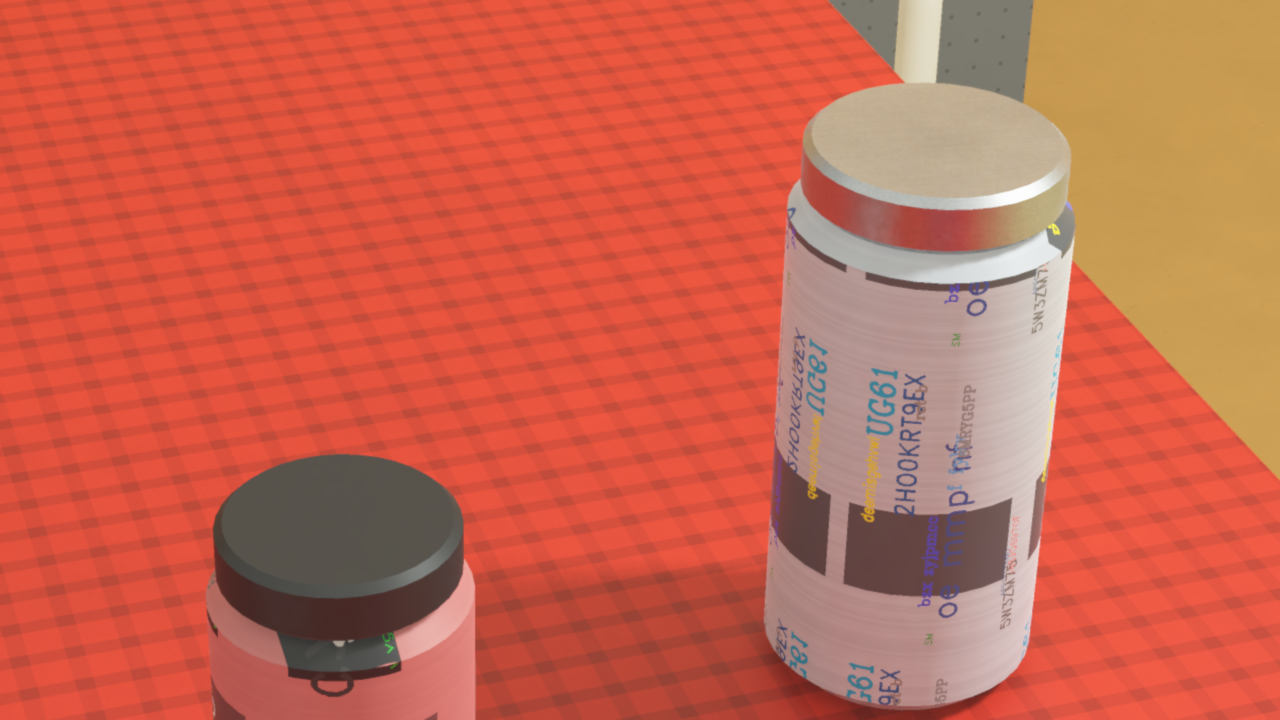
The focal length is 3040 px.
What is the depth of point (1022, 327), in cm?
72.4
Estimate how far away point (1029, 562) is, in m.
0.772
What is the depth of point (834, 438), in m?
0.741
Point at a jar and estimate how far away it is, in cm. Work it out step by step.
Pixel: (916, 392)
Edges: (777, 388), (1054, 404)
Size in the image = √((1054 - 777)² + (404 - 388)²) = 277 px
Real size ≈ 6.8 cm
Depth = focal length × real size / size in the image = 3040 × 6.8 / 277 = 74.6 cm
